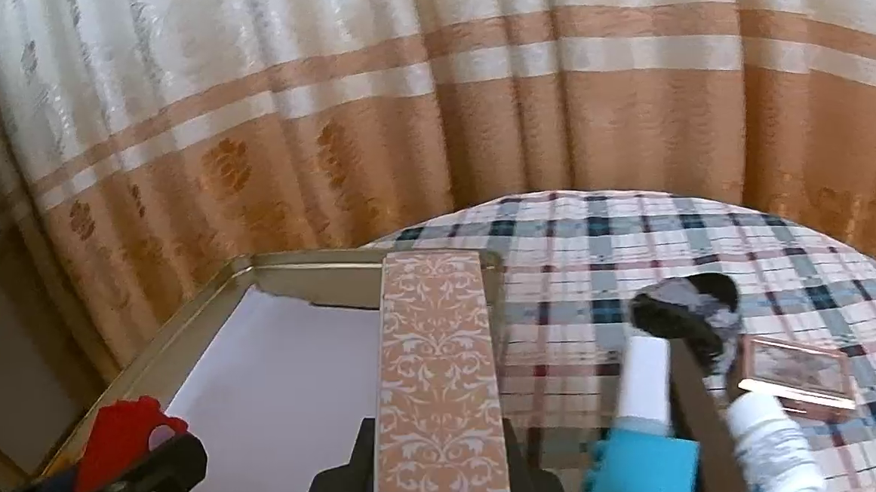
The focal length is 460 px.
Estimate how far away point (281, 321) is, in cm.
31.3
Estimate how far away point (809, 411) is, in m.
0.17
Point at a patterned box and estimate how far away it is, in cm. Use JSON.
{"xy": [442, 397], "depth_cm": 9.2}
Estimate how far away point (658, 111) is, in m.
0.39
